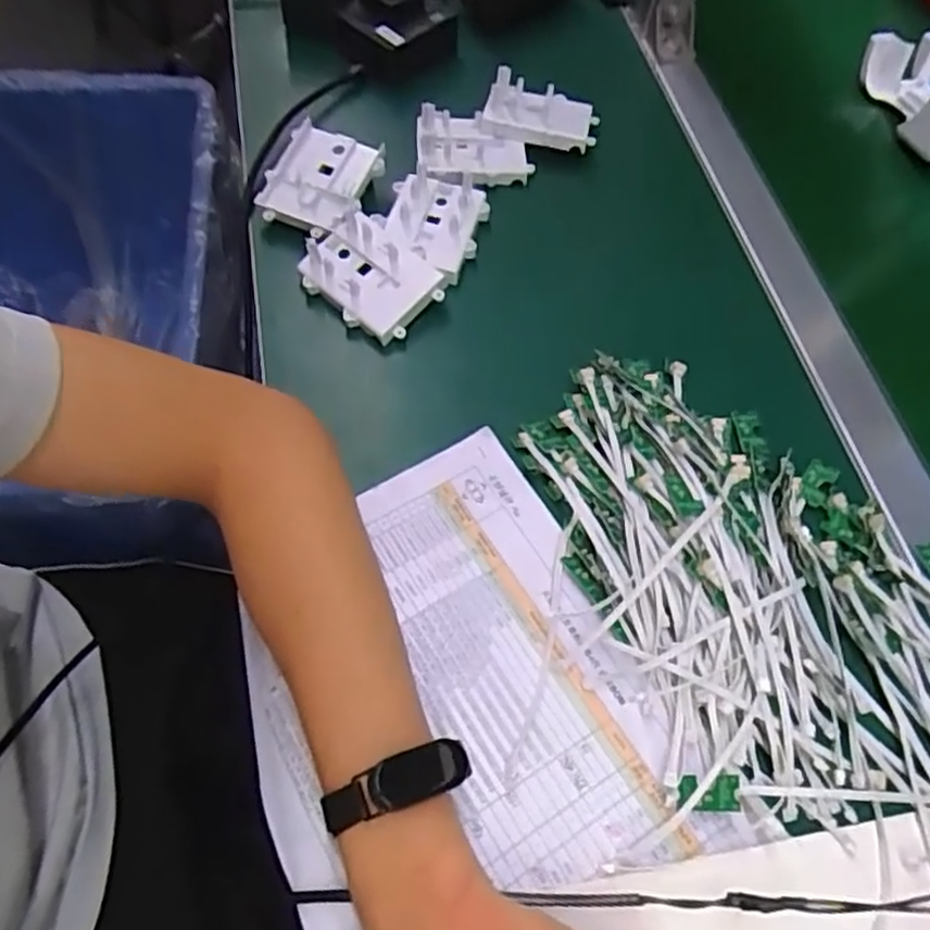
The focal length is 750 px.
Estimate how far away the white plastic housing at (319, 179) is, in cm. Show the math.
Edge pixels: (265, 172), (359, 205)
True span ≈ 7.1 cm
Span in the image = √((359 − 265)² + (205 − 172)²) = 100 px
Distance = focal length × true span / span in the image = 750 × 7.1 / 100 = 53.2 cm
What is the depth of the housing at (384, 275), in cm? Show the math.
Edge pixels: (308, 239), (412, 321)
True span ≈ 8.8 cm
Span in the image = √((412 − 308)² + (321 − 239)²) = 132 px
Distance = focal length × true span / span in the image = 750 × 8.8 / 132 = 50.0 cm
